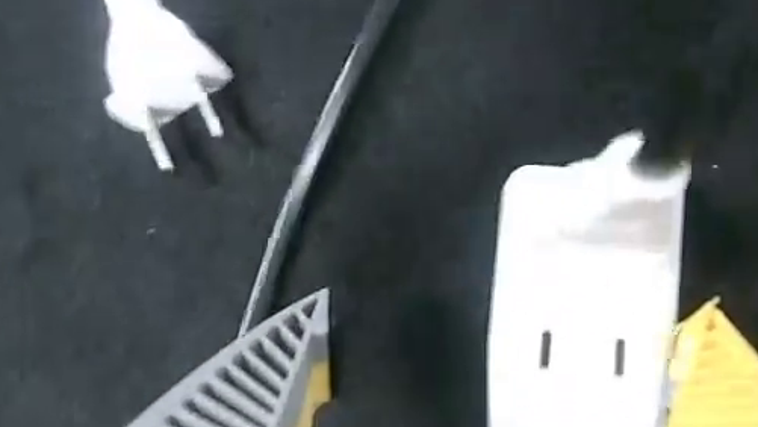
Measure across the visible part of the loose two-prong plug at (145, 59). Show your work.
Real span ≈ 2.2 cm
Opposite edges: (109, 90), (187, 25)
Span in the image = √((187 − 109)² + (90 − 25)²) = 102 px
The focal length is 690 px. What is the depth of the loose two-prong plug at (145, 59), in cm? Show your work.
Distance = focal length × real span ÷ span in the image = 690 × 2.2 ÷ 102 = 14.9 cm
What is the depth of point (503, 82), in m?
0.145
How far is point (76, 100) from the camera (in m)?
0.156
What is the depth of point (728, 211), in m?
0.135
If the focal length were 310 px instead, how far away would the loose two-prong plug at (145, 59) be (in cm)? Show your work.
Distance = focal length × real span ÷ span in the image = 310 × 2.2 ÷ 102 = 6.7 cm
